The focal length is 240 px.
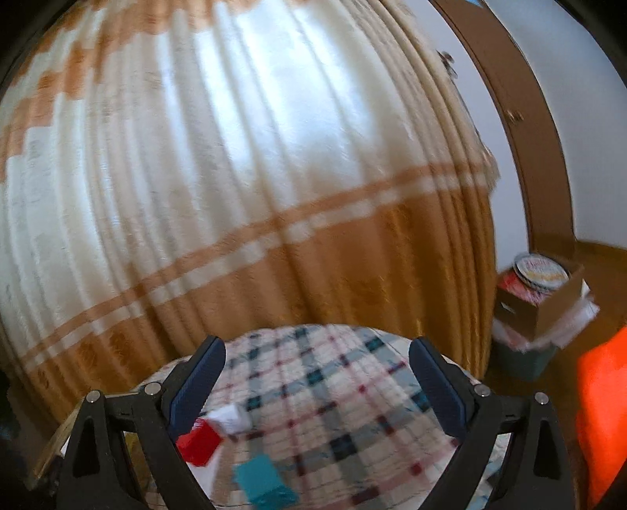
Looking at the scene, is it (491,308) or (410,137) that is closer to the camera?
(410,137)

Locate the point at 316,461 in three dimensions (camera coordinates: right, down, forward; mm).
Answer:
(0, 161, 158)

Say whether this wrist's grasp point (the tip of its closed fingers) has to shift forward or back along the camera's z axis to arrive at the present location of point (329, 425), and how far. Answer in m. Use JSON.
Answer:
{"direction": "forward", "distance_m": 0.064}

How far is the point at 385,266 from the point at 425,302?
7.35 inches

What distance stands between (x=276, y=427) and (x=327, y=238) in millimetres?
420

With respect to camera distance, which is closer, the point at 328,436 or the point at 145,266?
the point at 328,436

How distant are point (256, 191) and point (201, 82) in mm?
279

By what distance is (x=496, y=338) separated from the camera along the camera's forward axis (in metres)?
0.627

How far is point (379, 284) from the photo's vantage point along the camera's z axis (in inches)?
22.99

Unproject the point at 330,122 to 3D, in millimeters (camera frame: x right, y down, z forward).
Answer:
(31, -334, 471)

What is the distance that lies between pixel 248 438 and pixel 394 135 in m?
0.625

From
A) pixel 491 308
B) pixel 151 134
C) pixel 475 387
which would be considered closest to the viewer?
pixel 475 387

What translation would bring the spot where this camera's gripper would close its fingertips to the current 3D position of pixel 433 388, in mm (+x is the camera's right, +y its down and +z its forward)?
(46, 11, -49)

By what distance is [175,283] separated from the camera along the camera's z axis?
431 millimetres

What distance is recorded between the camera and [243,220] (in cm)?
40.2

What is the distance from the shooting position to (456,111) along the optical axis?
0.453 m

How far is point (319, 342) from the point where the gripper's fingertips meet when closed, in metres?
0.209

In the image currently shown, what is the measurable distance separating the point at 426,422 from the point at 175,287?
0.479m

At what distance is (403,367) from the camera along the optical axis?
22.4cm

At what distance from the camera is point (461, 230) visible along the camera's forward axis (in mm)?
526

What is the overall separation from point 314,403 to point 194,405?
184 mm

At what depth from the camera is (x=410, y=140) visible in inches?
18.22

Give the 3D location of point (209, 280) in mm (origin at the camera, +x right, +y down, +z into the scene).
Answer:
(-208, 20, 439)

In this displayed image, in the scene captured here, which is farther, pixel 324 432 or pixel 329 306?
pixel 329 306

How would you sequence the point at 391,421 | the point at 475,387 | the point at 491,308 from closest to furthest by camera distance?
the point at 475,387 < the point at 391,421 < the point at 491,308

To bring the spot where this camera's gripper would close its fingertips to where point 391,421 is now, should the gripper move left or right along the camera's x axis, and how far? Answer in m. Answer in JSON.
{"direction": "right", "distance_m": 0.063}

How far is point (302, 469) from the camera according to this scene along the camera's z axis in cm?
15.2
